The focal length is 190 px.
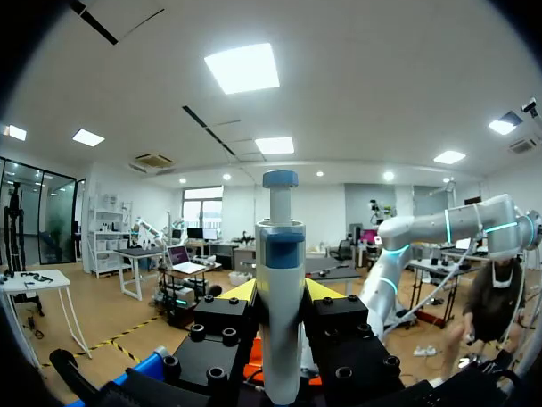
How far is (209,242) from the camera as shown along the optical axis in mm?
5271

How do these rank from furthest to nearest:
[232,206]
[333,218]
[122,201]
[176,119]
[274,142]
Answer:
1. [232,206]
2. [333,218]
3. [122,201]
4. [274,142]
5. [176,119]

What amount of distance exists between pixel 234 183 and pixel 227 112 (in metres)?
3.494

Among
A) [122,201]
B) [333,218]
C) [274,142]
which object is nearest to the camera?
[274,142]

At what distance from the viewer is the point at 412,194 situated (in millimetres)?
4890

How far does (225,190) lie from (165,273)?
4.271 meters

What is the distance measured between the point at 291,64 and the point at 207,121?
4.694ft

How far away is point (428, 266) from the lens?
1627mm

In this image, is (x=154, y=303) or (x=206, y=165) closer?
(x=154, y=303)

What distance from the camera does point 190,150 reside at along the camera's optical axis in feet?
10.607

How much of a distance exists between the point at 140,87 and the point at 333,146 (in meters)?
3.111

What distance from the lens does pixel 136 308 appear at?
188.3 cm

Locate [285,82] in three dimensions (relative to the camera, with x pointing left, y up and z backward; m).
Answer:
(-0.135, 1.235, -1.646)

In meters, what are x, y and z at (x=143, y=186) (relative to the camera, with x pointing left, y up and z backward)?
(3.597, 0.516, -4.431)

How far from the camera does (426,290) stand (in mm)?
2397

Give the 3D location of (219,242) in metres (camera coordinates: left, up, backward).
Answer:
(1.494, -1.117, -5.289)

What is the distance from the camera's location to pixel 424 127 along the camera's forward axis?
1.943m

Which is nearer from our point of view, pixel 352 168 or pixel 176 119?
pixel 176 119

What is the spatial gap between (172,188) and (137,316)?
15.981ft

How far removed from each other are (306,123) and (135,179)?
4.501 m

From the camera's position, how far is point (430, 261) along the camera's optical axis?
6.168 feet

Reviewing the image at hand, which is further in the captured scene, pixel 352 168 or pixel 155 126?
pixel 352 168

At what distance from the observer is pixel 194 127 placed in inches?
95.79
